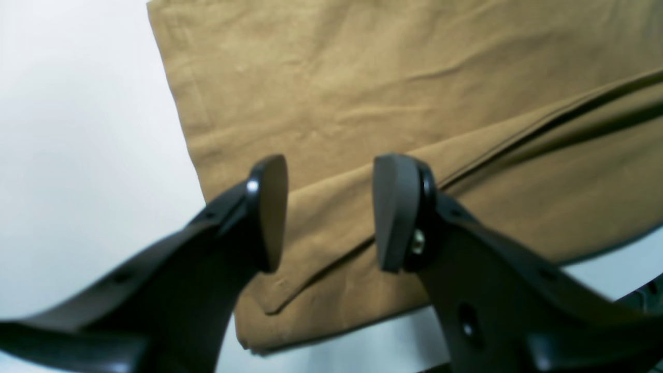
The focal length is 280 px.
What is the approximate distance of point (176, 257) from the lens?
64mm

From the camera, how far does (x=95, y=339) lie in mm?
42

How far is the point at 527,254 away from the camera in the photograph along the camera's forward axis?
6.4 cm

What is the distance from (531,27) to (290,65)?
0.576 ft

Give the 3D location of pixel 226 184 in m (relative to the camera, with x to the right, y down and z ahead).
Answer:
(-0.079, -0.004, 0.200)

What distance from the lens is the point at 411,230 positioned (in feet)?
0.281

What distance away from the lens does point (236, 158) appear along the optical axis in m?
0.201

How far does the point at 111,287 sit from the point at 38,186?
0.240m

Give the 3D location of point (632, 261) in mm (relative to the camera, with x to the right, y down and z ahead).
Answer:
(195, 47, 181)

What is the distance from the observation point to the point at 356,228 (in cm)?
19.0

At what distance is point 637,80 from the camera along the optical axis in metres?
0.192

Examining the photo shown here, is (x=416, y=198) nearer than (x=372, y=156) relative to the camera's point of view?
Yes

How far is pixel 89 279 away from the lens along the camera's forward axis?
7.89 inches

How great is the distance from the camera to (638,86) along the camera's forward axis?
0.191 meters

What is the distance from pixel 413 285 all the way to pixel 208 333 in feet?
0.463

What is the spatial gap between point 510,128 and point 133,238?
27.7cm

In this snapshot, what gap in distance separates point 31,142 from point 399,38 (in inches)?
11.45

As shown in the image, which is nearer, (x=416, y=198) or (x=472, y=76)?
(x=416, y=198)

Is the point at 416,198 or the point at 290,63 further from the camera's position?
the point at 290,63

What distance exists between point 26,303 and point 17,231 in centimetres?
5.5

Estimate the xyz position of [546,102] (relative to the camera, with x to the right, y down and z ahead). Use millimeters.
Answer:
(145, -61, 194)
